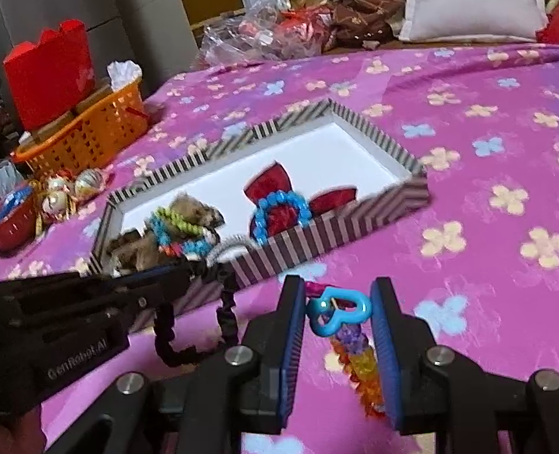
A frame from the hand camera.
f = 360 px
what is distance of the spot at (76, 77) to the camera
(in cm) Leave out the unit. 60.8
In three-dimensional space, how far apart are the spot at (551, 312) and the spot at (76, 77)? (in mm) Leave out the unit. 820
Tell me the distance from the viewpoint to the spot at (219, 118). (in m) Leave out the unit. 0.651
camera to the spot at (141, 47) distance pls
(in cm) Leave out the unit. 169.4
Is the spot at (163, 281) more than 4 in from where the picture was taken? yep
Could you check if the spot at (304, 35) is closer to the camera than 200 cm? yep
